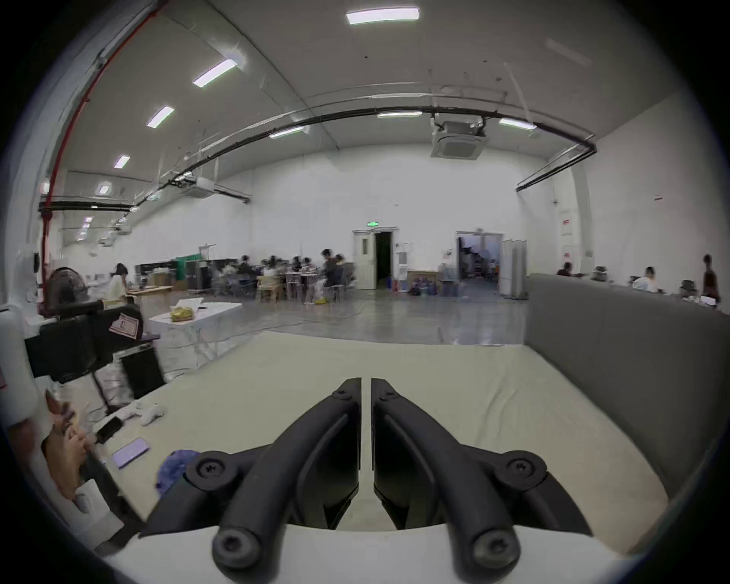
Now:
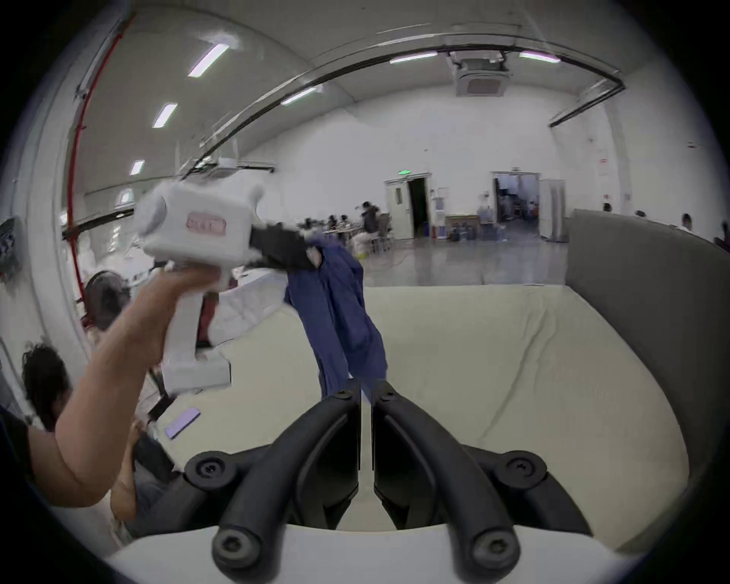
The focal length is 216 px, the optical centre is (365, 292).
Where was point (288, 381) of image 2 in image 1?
[240, 431]
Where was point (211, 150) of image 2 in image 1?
[193, 167]
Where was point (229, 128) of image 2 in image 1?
[215, 148]
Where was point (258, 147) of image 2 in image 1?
[236, 175]
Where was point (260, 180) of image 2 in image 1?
[232, 208]
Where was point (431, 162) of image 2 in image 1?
[400, 216]
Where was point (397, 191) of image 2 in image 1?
[363, 242]
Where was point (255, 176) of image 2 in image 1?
[228, 203]
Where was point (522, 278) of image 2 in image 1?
[481, 334]
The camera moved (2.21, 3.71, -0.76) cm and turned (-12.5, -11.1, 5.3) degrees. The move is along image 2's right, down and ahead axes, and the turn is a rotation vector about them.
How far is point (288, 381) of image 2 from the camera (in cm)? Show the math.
Match in image 1: (240, 431)
Lens distortion: too large to triangulate
Estimated depth: about 72.1 cm
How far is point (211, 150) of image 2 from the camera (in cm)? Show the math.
Match in image 1: (193, 167)
Lens distortion: too large to triangulate
Estimated depth: about 375.3 cm
